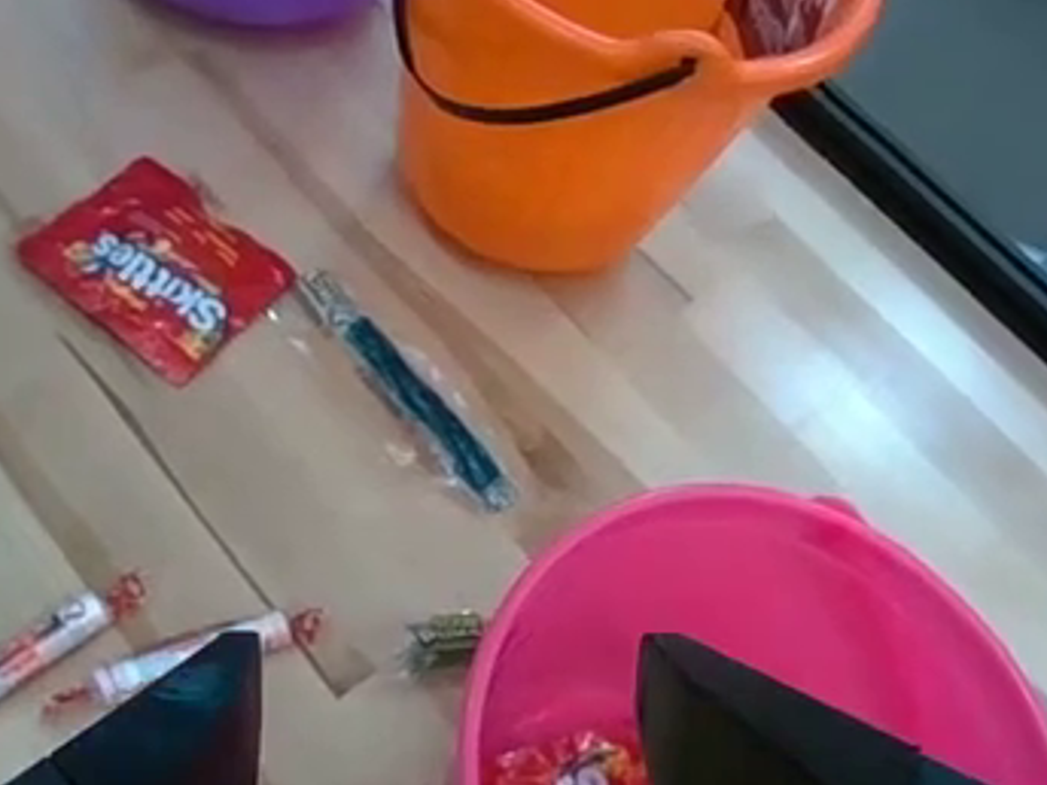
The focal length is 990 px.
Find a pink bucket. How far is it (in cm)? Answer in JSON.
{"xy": [747, 567], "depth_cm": 26.1}
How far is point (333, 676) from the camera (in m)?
0.33
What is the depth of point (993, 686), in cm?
23.6
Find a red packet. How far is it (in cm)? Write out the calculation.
Location: (159, 269)
Edge pixels: (79, 202), (237, 331)
Apparent size = sqrt((237 - 79)^2 + (331 - 202)^2) = 204 px
Real size ≈ 8.2 cm
Depth = focal length * real size / apparent size = 990 * 8.2 / 204 = 39.8 cm
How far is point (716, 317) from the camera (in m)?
0.42
